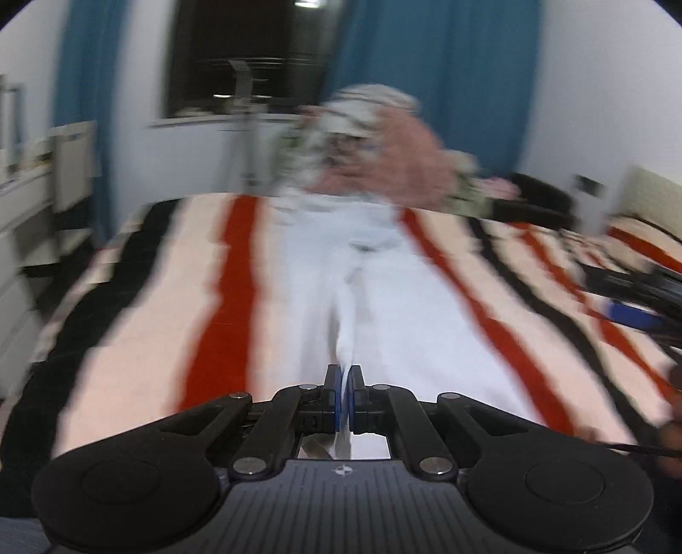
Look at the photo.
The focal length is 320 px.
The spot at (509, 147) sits 181 centimeters from the camera.
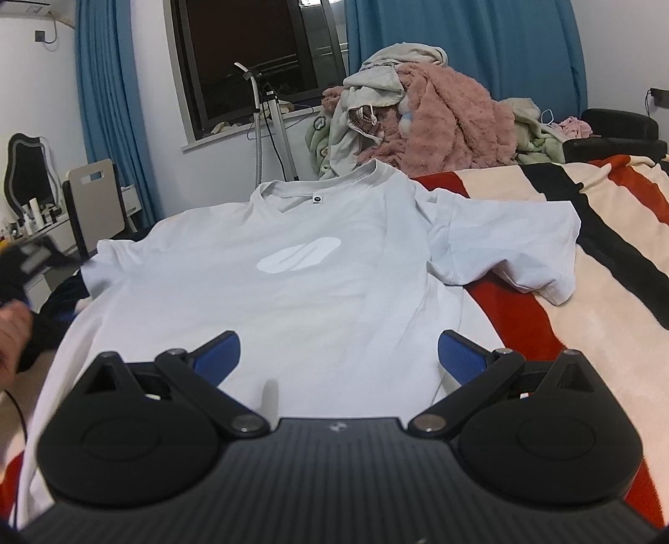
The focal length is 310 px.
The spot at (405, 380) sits 16 centimeters from the camera.
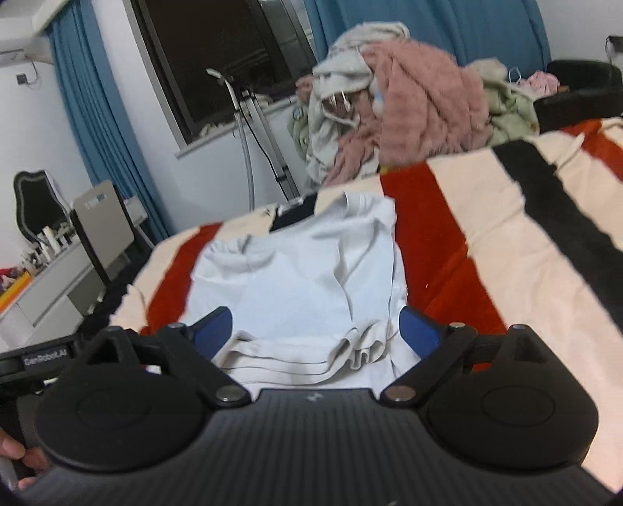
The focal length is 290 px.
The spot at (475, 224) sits 31 centimeters from the camera.
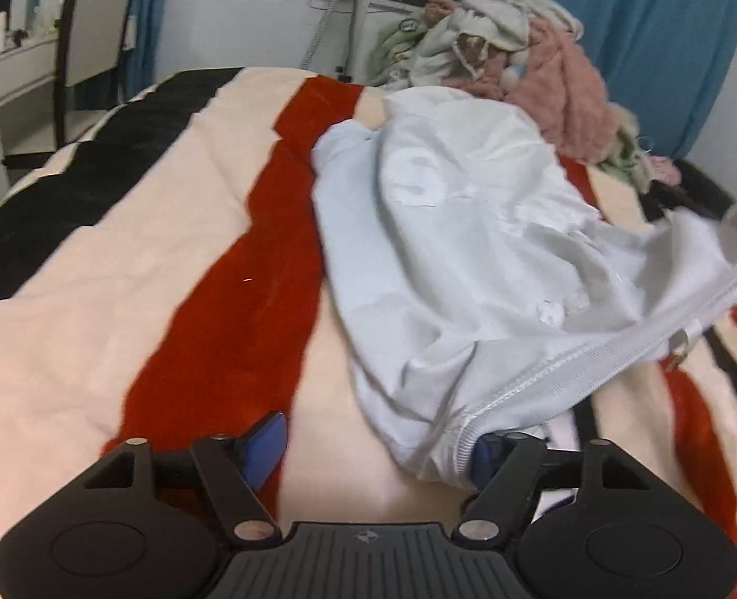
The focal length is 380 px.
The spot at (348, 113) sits 45 centimeters from the camera.
